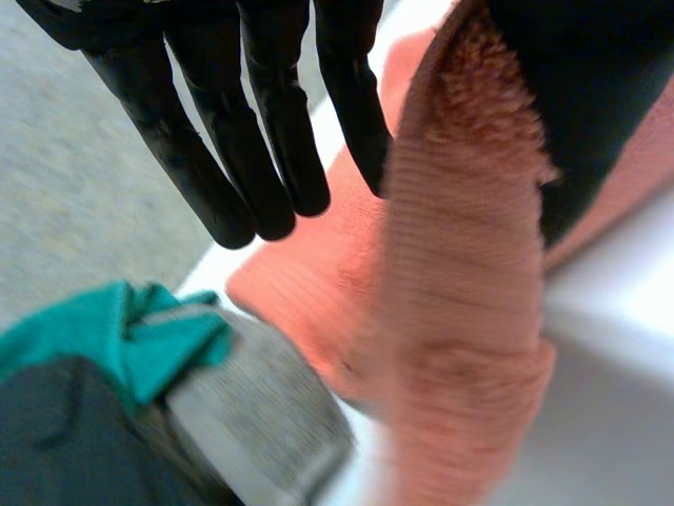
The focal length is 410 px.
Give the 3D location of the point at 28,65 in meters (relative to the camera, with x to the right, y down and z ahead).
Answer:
(-0.345, -0.213, 0.458)

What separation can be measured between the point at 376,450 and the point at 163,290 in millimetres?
251

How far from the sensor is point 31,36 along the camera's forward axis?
0.454 metres

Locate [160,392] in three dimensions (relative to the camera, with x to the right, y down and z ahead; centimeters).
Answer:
(-10.0, 7.6, 23.1)

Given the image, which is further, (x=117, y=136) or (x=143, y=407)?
(x=117, y=136)

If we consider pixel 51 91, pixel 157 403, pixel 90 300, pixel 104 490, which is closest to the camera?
pixel 104 490

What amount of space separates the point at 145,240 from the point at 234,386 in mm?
399

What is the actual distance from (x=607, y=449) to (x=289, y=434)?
12.7 cm

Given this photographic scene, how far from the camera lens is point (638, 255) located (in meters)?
0.145

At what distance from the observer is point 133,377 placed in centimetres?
22.6

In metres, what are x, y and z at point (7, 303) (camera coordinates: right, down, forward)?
(-0.399, 0.056, 0.495)

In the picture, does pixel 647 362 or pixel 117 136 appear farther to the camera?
pixel 117 136

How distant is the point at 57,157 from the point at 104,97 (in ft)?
0.301

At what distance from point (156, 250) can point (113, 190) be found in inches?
3.70

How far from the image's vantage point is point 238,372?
9.09 inches

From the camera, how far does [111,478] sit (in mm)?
152

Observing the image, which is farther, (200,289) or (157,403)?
(200,289)

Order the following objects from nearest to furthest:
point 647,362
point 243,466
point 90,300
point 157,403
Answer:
point 647,362 → point 243,466 → point 157,403 → point 90,300

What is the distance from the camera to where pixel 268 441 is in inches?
7.59

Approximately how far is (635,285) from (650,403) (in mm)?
41

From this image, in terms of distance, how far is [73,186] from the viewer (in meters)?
0.502

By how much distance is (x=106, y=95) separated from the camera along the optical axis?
500 mm

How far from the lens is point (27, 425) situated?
0.565 ft
